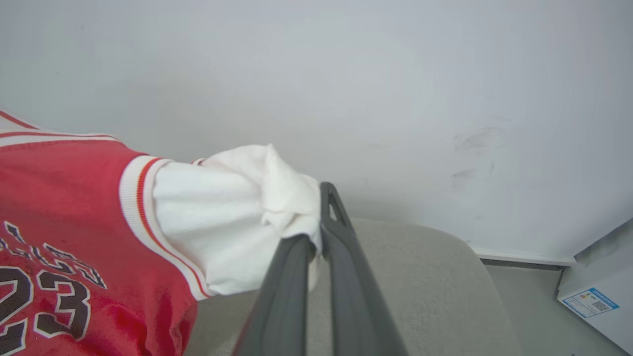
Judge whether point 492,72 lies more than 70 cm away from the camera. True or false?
False
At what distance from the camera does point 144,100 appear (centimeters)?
About 46.3 cm.
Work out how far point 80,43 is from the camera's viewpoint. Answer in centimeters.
Approximately 39.6 cm.
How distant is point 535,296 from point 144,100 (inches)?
Best guess: 46.3 in.
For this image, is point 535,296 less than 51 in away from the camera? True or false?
True
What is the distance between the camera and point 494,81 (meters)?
Its depth is about 0.417 m.
